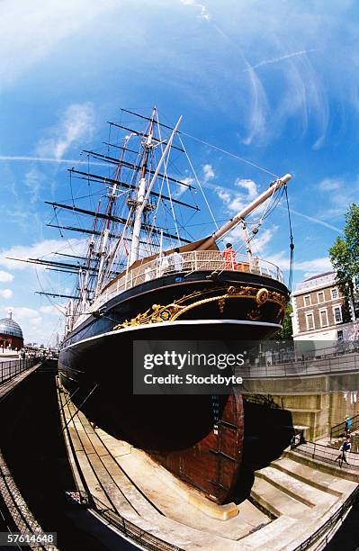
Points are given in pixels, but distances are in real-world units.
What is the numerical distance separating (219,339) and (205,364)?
99 cm

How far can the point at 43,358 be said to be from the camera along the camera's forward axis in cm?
6094

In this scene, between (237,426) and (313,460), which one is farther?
(313,460)

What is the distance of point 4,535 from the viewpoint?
4.11 metres

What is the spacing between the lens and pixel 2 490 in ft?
17.4

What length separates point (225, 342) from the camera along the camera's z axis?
970cm

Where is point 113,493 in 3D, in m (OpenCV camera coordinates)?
(-2.04, 6.79, 9.52)

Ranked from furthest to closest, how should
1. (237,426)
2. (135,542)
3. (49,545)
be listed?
(237,426) → (135,542) → (49,545)

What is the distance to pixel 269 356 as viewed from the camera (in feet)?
101

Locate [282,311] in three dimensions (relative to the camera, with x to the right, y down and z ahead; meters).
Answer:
(3.60, 1.27, 10.64)

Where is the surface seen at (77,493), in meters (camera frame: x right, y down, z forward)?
(-2.90, 6.21, 8.71)

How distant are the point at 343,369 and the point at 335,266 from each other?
1449 cm

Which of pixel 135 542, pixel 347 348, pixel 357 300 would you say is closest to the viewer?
pixel 135 542

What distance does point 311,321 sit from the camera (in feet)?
115

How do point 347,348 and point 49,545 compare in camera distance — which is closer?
point 49,545

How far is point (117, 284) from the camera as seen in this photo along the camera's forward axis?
12.1 metres

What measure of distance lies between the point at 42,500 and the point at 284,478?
28.0 ft

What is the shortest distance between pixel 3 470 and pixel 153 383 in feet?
16.7

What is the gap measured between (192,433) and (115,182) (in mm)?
18410

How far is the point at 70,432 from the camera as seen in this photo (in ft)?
49.0

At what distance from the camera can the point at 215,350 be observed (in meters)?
9.78

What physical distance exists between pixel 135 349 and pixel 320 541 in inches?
270

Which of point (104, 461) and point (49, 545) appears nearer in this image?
point (49, 545)
